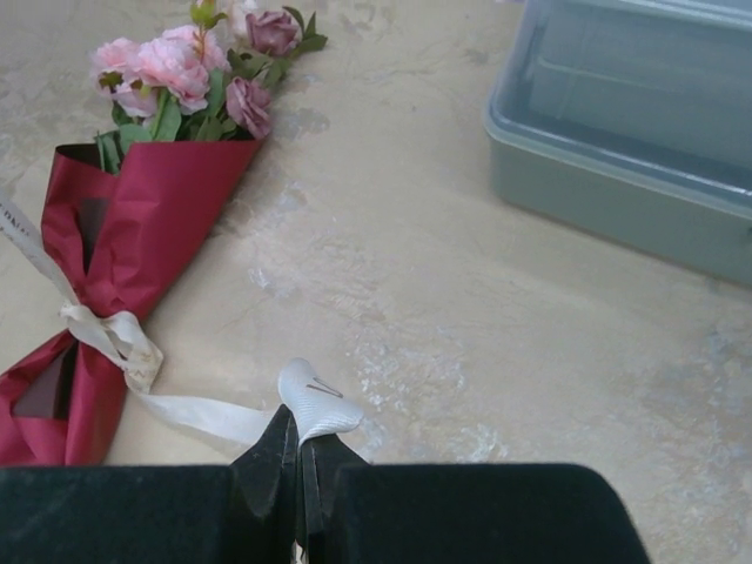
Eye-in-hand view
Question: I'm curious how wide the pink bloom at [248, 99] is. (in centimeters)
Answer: around 4.7 centimeters

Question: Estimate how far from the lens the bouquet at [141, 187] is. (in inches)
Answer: around 15.8 inches

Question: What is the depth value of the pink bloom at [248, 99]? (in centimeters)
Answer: around 44.9 centimeters

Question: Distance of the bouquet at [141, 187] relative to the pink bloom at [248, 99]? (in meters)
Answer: around 0.127 meters

